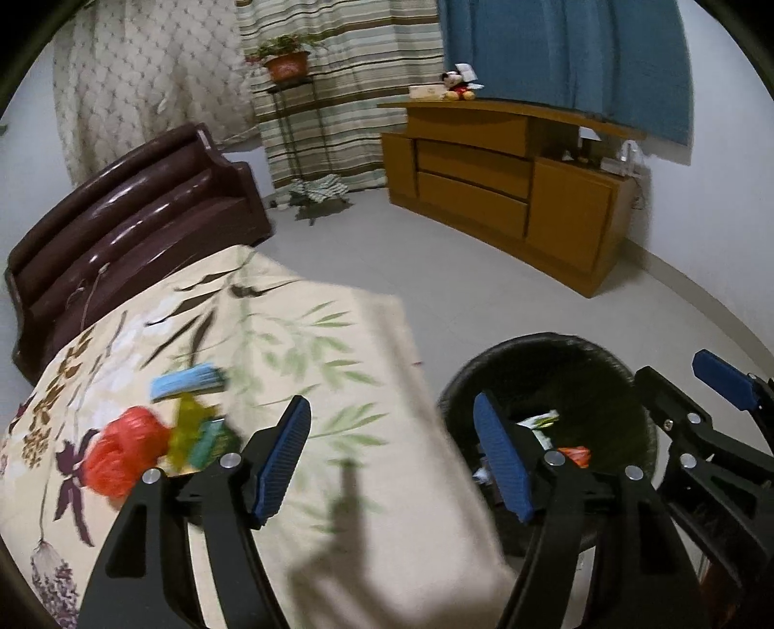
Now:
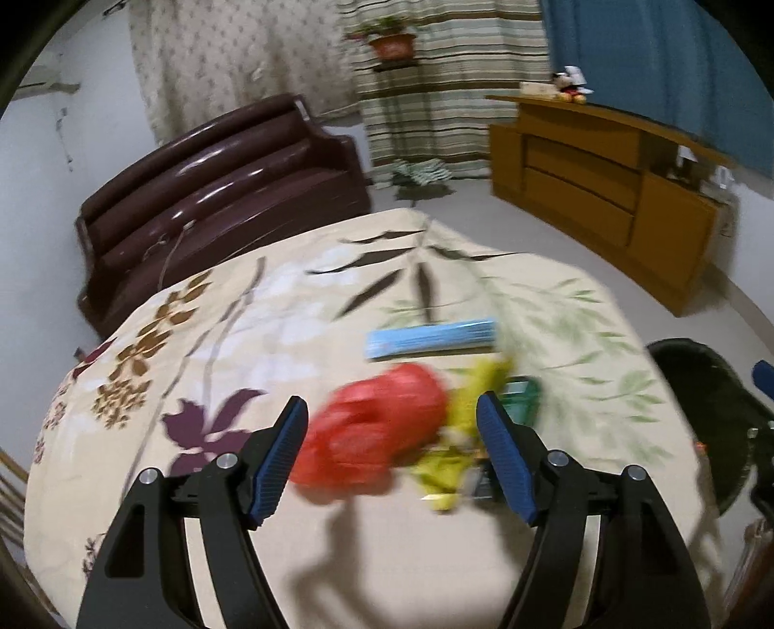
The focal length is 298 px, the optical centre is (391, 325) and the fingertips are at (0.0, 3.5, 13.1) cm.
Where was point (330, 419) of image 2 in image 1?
[97, 448]
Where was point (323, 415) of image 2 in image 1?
[96, 446]
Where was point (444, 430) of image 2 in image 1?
[161, 458]
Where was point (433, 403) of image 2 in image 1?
[147, 438]
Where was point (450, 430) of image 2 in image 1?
[164, 459]
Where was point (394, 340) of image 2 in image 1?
[158, 385]
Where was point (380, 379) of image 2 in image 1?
[120, 420]
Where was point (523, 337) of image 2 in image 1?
[250, 375]
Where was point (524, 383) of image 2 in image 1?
[220, 422]
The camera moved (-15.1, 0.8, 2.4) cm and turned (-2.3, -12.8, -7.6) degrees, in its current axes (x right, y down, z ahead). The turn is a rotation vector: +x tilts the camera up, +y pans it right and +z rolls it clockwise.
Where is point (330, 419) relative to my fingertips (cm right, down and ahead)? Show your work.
In image 1: (97, 448)
Lens distortion: too large to triangulate
Depth by eye ~ 13.6 cm
Right of the camera ~ -2.9 cm
Down from the camera ~ 4.5 cm
From the fingertips = (right, down, depth) - fingertips = (-2.9, 4.5, 13.6) - (0.0, 3.5, 13.1) = (-2.9, 1.0, 0.5) cm
Between the fingers? maybe
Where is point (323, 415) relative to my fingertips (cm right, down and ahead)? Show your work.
In image 1: (96, 446)
Lens distortion: too large to triangulate
Depth by eye ~ 13.8 cm
Right of the camera ~ -3.3 cm
Down from the camera ~ 4.4 cm
From the fingertips = (right, down, depth) - fingertips = (-3.3, 4.4, 13.8) - (0.0, 3.5, 13.1) = (-3.3, 0.9, 0.7) cm
Between the fingers? maybe
